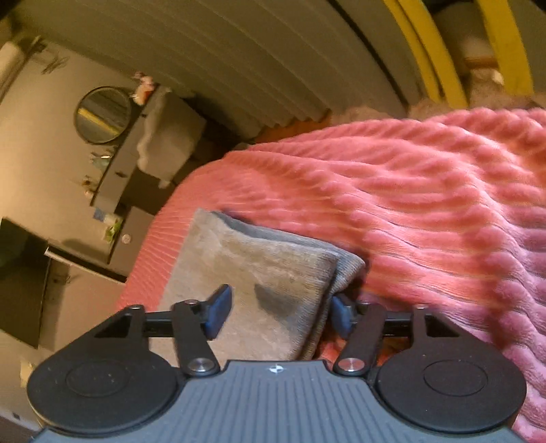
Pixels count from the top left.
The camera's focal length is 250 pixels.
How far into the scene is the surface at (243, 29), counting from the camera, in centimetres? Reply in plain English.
The surface at (243, 29) is at a depth of 65.6 cm.
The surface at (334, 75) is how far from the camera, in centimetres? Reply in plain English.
The distance between the lens and the surface at (334, 75) is 74.0 cm.
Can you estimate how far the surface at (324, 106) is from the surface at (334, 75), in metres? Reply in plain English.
Between the surface at (334, 75) and the surface at (324, 106), the distance is 0.228 m.
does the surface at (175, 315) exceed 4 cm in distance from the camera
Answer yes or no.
Yes
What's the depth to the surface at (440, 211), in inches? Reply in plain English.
Looking through the camera, the surface at (440, 211) is about 4.8 in away.
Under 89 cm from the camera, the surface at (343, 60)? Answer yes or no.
Yes
